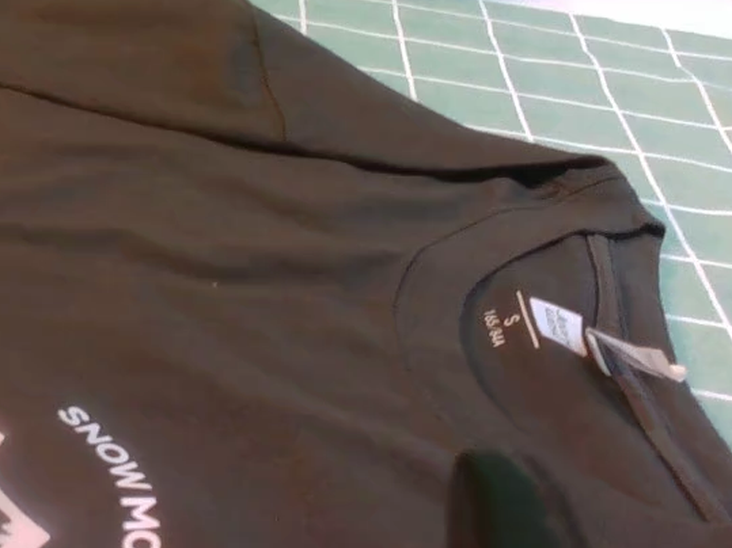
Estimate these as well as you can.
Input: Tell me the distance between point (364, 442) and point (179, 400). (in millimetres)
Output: 53 millimetres
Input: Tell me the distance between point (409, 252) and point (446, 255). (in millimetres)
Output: 14 millimetres
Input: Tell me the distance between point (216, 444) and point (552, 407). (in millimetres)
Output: 109 millimetres
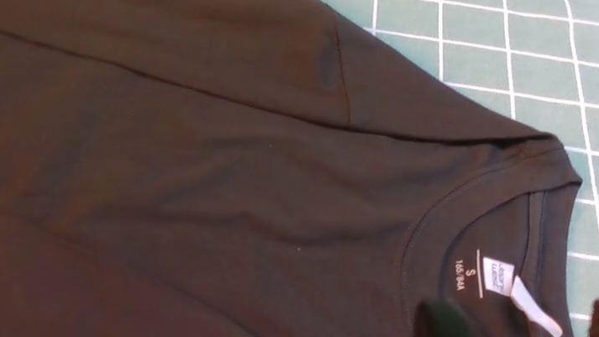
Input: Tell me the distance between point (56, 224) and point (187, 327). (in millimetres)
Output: 97 millimetres
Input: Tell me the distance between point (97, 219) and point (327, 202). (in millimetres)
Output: 136 millimetres
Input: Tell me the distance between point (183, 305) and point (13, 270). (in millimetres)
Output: 94 millimetres
